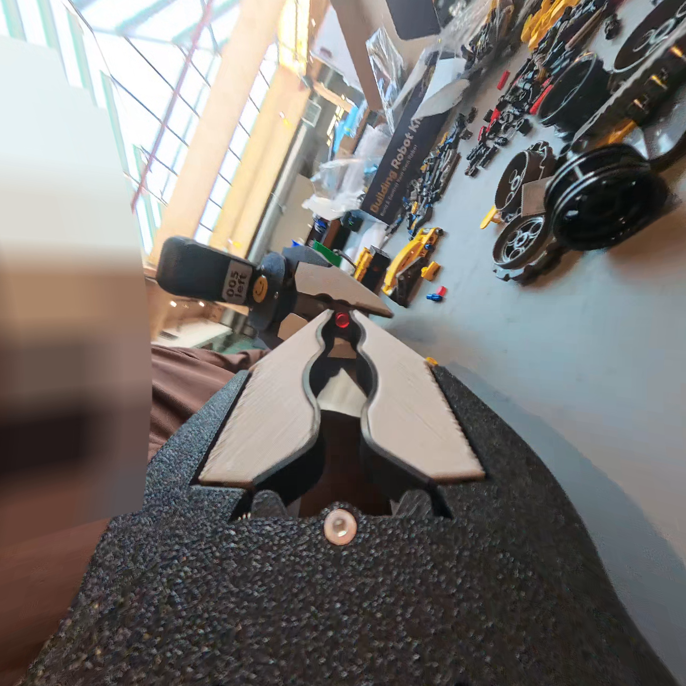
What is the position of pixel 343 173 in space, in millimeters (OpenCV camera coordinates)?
(2, -352, 596)

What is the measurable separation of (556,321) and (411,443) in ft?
0.311

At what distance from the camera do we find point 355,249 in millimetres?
650

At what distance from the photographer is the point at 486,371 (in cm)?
14.7

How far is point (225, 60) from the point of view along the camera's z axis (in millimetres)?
4742

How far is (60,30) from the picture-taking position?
4.206m

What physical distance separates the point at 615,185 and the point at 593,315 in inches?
1.78

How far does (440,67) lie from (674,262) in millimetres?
362

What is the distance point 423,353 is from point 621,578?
0.151m

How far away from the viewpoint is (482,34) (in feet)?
1.000

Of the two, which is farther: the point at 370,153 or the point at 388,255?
the point at 370,153

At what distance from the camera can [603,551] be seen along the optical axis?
79 millimetres

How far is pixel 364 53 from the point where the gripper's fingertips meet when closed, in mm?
764

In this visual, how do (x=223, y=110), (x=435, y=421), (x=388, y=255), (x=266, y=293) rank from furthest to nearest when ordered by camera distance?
(x=223, y=110)
(x=388, y=255)
(x=266, y=293)
(x=435, y=421)

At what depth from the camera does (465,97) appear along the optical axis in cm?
37.0

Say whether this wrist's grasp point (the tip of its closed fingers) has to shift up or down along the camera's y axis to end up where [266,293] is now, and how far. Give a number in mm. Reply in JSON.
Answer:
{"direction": "up", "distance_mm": 32}

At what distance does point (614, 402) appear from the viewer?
0.091 metres

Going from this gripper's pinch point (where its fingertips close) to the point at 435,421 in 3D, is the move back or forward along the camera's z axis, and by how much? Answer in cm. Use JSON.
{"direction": "back", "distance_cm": 7.5}

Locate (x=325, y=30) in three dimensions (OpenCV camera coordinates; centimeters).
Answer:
(-16.1, -289.8, 267.2)

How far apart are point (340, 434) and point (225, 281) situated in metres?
0.207

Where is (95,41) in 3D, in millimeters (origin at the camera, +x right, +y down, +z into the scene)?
(-3996, -4867, 4648)

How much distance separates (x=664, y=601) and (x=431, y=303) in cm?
19.1

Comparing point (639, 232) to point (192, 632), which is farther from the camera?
point (639, 232)

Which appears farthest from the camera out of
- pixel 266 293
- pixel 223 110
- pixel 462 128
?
pixel 223 110

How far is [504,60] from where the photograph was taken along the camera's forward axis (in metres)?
0.299

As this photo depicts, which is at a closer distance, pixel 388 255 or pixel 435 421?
pixel 435 421

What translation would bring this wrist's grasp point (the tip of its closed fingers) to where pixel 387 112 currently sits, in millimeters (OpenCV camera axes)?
(87, -429, 400)
